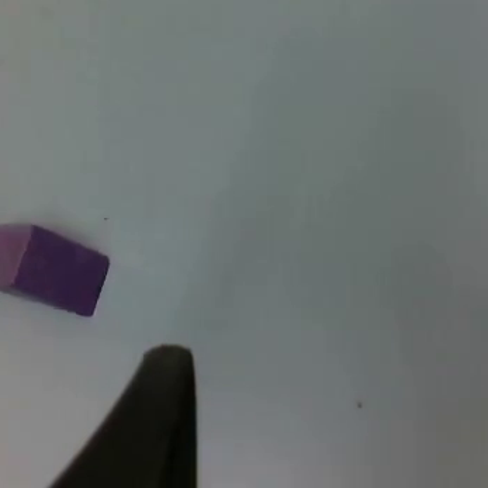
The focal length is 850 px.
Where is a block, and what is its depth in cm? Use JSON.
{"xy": [28, 262], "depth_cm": 36.8}
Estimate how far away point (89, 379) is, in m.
0.378
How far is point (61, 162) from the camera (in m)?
0.414
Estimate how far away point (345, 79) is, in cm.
42.8
